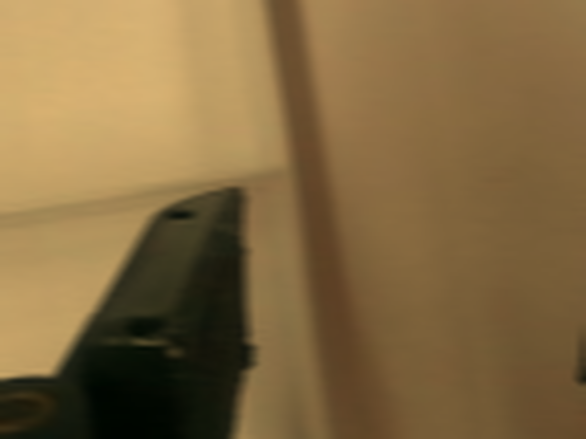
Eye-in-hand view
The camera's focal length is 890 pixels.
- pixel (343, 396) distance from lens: 0.157 metres
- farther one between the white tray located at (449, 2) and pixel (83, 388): The white tray located at (449, 2)
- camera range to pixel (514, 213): 0.161 metres
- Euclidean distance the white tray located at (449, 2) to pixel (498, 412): 0.076 metres
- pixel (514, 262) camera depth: 0.161 metres
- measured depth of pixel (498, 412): 0.160 metres
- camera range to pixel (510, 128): 0.161 metres
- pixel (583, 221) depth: 0.163 metres
